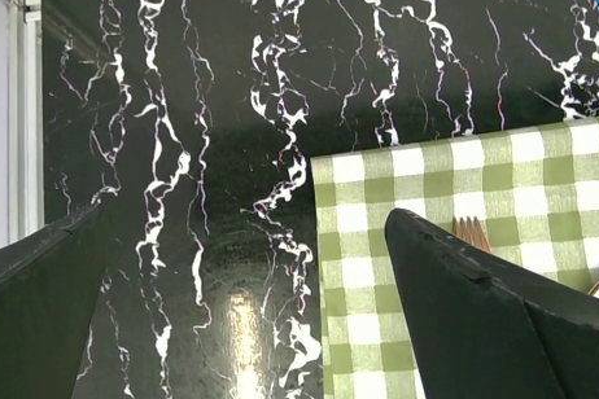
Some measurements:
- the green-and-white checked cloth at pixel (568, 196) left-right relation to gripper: right
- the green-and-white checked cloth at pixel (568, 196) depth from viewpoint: 42 cm
